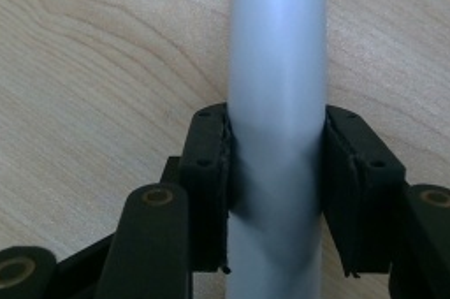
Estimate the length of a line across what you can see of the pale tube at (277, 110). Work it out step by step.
True span ≈ 2.1 cm
Edge pixels: (229, 110), (323, 111)
Span in pixels = √((323 − 229)² + (111 − 110)²) = 94 px
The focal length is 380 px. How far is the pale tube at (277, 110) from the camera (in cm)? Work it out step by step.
Depth = focal length × true span ÷ span in pixels = 380 × 2.1 ÷ 94 = 8.5 cm
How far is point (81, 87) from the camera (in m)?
0.112
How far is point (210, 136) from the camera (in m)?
0.080
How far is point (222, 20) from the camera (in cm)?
10.9
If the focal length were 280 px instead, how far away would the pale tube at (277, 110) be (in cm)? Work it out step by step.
Depth = focal length × true span ÷ span in pixels = 280 × 2.1 ÷ 94 = 6.3 cm
